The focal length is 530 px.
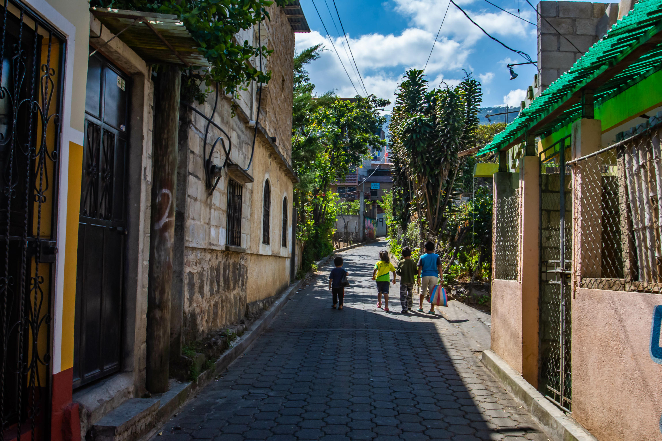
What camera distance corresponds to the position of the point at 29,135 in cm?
307

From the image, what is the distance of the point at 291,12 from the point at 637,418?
13292 mm

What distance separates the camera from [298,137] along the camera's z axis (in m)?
21.4

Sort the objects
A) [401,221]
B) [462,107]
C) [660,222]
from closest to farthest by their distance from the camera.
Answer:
[660,222] → [462,107] → [401,221]

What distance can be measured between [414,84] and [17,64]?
43.7ft

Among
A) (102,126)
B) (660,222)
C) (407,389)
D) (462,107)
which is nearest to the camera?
(660,222)

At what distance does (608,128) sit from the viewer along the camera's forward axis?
18.5 ft

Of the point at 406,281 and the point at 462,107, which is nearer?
the point at 406,281

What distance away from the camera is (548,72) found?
29.7 ft

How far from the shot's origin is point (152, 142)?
489 centimetres

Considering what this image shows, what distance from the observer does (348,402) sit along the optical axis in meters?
5.21

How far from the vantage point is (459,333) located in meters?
9.27

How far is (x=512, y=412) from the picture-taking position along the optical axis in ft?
16.6

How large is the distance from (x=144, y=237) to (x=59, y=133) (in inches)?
63.2

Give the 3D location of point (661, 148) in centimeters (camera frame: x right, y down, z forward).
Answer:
(210, -46, 338)

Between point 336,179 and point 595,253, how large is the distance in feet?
83.7

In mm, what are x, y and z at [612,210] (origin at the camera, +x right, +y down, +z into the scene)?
(2205, -77, 4168)

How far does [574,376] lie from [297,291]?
11970 mm

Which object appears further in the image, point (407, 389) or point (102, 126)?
point (407, 389)

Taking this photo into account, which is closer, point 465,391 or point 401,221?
point 465,391

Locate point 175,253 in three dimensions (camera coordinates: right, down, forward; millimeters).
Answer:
(-1637, 350, 5605)

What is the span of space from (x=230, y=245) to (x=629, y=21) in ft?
19.1

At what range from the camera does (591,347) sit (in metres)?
4.02
